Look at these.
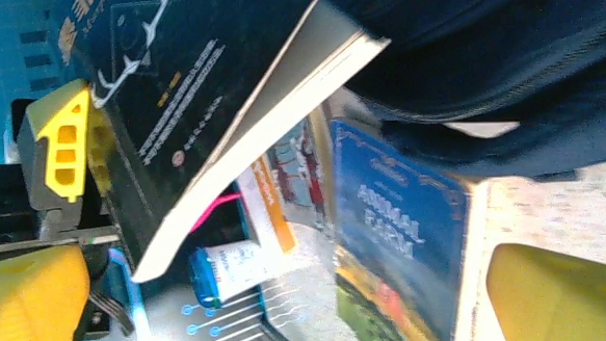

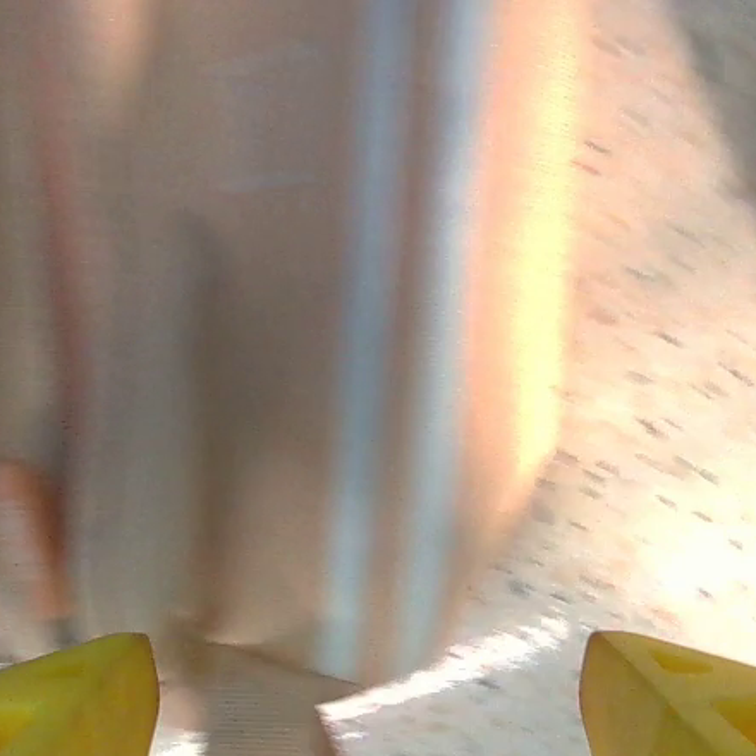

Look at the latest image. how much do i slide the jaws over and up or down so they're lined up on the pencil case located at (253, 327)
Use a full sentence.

In the plane perpendicular to the gripper's axis, the tool must move to align with the pencil case located at (253, 327) by 2.4 centimetres to the left and 2.7 centimetres up.

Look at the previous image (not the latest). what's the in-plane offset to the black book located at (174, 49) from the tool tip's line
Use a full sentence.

Getting the TCP in line with the black book located at (174, 49) takes 4.7 centimetres to the left and 2.0 centimetres up.

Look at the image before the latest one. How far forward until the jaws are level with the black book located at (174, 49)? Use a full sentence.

The axial distance from the jaws to the black book located at (174, 49) is 10.1 centimetres.

